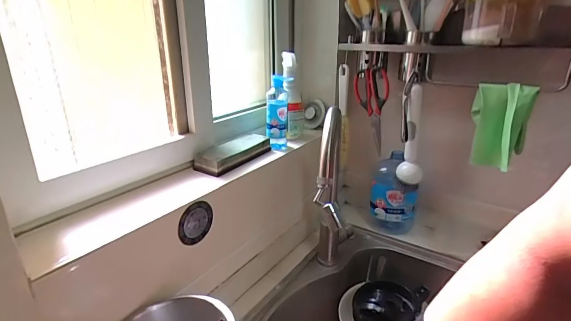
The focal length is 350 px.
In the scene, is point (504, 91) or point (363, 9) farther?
point (363, 9)

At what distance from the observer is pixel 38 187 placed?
0.484m

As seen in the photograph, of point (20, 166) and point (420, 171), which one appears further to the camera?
point (420, 171)

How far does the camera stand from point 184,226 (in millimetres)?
596

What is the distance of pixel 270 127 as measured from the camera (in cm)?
81.3

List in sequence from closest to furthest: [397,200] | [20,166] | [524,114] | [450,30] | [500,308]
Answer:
[500,308] < [20,166] < [524,114] < [450,30] < [397,200]

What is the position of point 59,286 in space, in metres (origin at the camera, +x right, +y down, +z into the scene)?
(-0.423, 0.236, 0.660)

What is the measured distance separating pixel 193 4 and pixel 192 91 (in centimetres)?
15.2

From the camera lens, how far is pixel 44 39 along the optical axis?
0.696m

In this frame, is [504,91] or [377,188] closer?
[504,91]

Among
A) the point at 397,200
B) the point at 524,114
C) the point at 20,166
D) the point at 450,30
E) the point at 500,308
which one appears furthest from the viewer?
the point at 397,200

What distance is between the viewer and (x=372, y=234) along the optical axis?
964 millimetres

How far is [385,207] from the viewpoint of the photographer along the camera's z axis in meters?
0.947

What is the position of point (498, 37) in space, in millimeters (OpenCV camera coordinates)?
(400, -231, 663)

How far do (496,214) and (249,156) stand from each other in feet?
2.167

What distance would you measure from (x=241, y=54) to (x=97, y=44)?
38.3 centimetres

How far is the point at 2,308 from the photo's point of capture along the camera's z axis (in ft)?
1.256

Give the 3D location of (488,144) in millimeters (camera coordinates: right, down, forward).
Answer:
(414, -32, 721)

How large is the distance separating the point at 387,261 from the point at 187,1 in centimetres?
74.4

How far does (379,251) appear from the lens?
3.021 feet

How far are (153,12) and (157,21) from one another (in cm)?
1.5

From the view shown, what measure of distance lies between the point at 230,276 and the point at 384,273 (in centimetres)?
39.7

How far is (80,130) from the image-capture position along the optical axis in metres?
0.788
